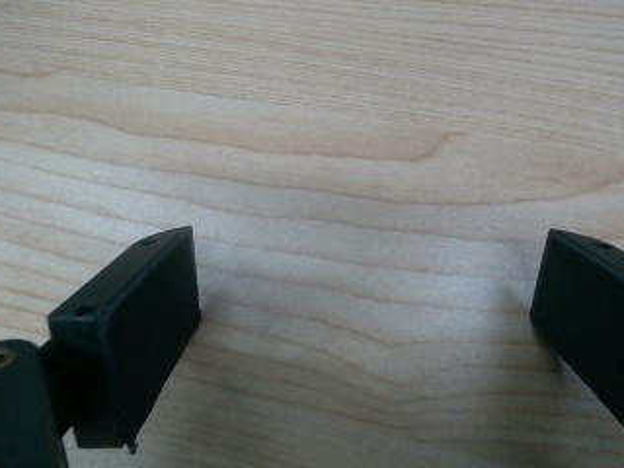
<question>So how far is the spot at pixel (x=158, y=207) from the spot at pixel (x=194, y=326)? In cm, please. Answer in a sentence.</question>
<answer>The segment joining the spot at pixel (x=158, y=207) and the spot at pixel (x=194, y=326) has a length of 5.9 cm.</answer>
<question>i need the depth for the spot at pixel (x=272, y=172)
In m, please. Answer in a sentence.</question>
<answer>Measured from the camera, the spot at pixel (x=272, y=172) is 0.145 m away.</answer>
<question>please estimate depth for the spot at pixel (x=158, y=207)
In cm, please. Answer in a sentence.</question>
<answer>The spot at pixel (x=158, y=207) appears at a camera distance of 14.1 cm.</answer>
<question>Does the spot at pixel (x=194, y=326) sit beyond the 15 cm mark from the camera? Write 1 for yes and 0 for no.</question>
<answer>0</answer>
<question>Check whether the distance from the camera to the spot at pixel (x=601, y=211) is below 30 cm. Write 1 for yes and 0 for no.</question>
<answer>1</answer>
